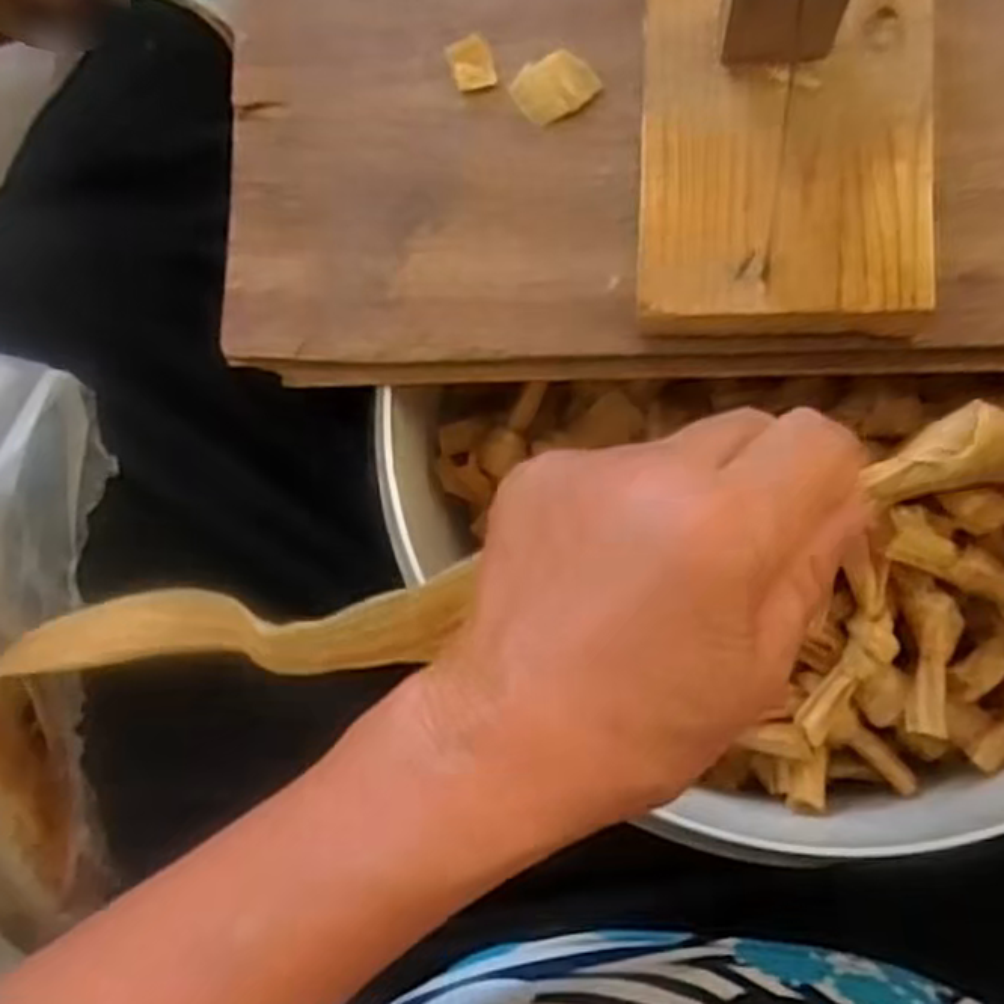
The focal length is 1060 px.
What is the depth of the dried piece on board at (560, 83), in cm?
36.0
